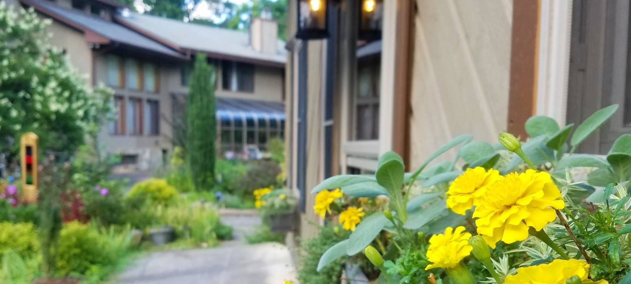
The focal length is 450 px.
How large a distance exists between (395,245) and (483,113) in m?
0.61

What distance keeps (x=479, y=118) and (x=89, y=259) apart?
389 centimetres

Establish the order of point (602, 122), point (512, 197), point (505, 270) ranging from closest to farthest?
point (512, 197)
point (505, 270)
point (602, 122)

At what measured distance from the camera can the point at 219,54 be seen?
14512 mm

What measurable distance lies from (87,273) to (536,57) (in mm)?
3951

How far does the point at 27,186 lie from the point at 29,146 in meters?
0.47

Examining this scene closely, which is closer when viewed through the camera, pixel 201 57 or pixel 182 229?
pixel 182 229

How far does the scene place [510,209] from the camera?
446 millimetres

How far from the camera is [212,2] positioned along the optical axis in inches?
950

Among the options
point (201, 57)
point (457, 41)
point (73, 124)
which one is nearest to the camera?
point (457, 41)

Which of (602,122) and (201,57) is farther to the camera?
(201,57)

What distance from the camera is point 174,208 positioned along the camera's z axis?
6.69 metres

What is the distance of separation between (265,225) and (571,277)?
5.60 metres

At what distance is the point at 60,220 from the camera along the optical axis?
3.77 m

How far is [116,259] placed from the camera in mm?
4429

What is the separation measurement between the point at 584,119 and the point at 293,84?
5.40 metres

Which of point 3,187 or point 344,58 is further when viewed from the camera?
point 3,187

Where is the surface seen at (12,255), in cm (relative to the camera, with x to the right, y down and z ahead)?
(-257, 96, 390)

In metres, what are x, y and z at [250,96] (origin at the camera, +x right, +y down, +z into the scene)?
(-2.30, -1.62, 16.00)

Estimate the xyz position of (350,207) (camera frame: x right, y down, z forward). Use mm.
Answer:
(110, 206, 1407)

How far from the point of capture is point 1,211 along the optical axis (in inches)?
196

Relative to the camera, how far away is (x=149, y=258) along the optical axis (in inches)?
185

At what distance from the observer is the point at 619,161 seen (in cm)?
68
